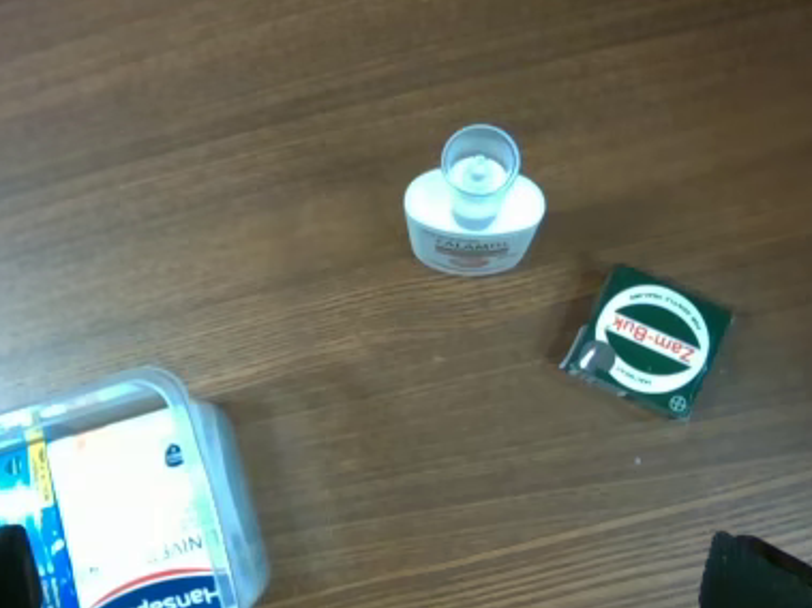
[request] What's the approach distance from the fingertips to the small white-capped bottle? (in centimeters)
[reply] The approach-axis offset between the TCP and the small white-capped bottle is 20.6 centimeters.
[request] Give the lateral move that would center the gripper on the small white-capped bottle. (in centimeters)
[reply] The off-center distance of the small white-capped bottle from the gripper centerline is 3.3 centimeters right.
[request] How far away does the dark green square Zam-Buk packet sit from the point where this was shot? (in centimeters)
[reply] The depth of the dark green square Zam-Buk packet is 35.7 centimeters.
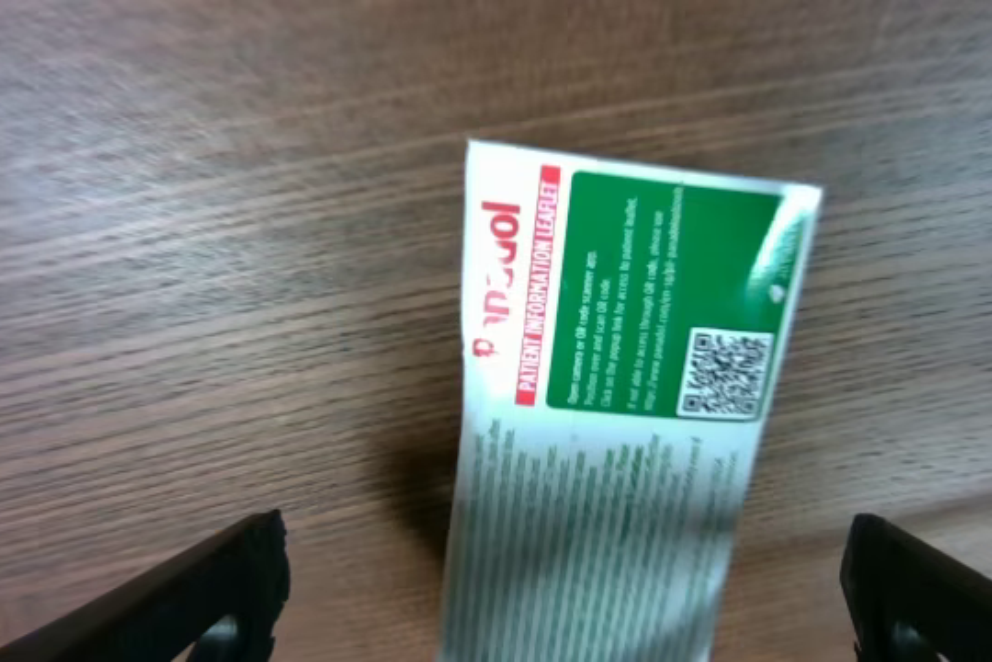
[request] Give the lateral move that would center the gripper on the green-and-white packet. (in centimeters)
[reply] The off-center distance of the green-and-white packet from the gripper centerline is 1.0 centimeters right.
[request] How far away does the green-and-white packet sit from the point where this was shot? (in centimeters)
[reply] The depth of the green-and-white packet is 8.0 centimeters.
